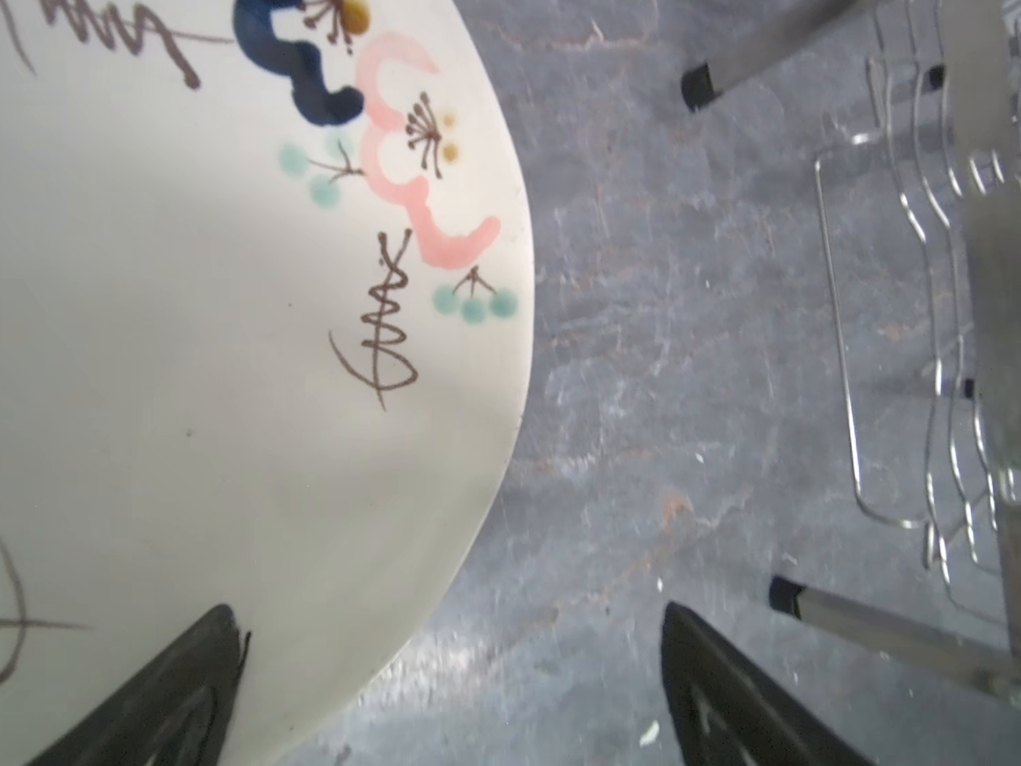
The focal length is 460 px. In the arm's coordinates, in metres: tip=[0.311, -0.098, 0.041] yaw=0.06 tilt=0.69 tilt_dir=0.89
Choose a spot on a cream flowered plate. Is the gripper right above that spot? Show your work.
Cream flowered plate: pixel (90, 306)
Where the gripper would land: (381, 564)
Offset right in the image ≈ -0.065 m
Offset up in the image ≈ 0.062 m
Image right, in the arm's axes = (cos(yaw), sin(yaw)) = (cos(0.06), sin(0.06)) = (0.998, 0.060)
Image up, in the arm's axes = (-sin(yaw), cos(yaw)) = (-0.060, 0.998)
Move = offset right × image right + offset up × image up = -0.065 × (0.998, 0.060) + 0.062 × (-0.060, 0.998) = (-0.069, 0.058) m
New position = tip + move = (0.311, -0.098) + (-0.069, 0.058) = (0.242, -0.040) m
Distance to move = √((-0.069)² + 0.058²) = 0.090 m
Lined up (within 0.02 m)? 0.090 ≥ 0.02, so no
